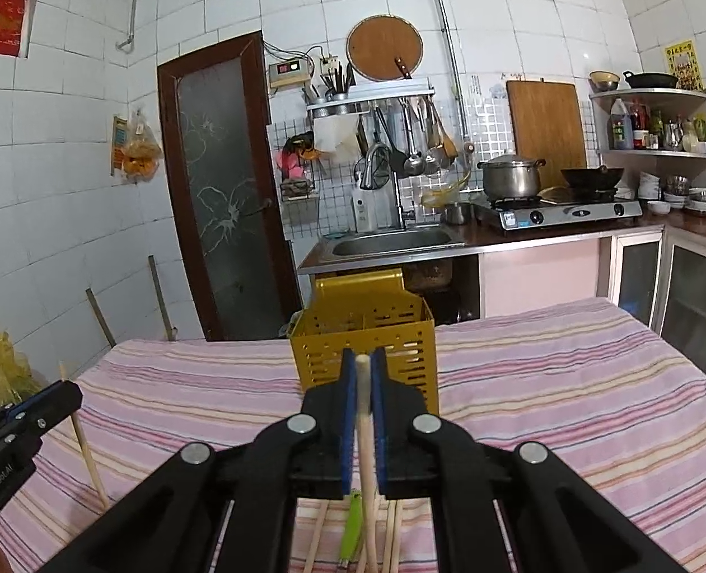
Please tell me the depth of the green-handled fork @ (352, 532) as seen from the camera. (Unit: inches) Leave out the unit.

9.6

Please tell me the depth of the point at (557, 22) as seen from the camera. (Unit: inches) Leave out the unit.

48.8

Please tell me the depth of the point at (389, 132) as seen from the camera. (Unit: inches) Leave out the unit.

57.6

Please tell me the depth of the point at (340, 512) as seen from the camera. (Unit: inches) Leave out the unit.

10.7

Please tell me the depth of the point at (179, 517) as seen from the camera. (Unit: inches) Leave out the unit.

2.0

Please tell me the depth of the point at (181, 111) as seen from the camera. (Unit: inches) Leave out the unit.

61.4

